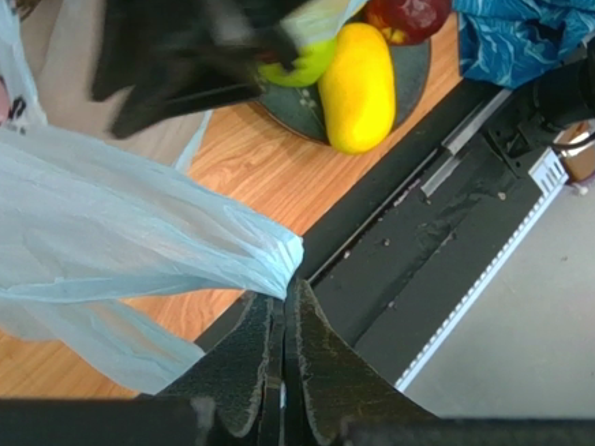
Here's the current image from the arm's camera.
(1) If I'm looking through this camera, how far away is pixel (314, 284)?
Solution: Roughly 49.8 centimeters.
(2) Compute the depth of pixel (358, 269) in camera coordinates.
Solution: Roughly 51.6 centimeters.
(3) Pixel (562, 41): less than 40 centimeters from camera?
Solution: No.
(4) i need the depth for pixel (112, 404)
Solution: Roughly 3.4 centimeters.
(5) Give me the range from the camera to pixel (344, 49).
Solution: Roughly 46.8 centimeters.
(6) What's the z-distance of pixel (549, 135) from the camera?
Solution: Roughly 63.3 centimeters.
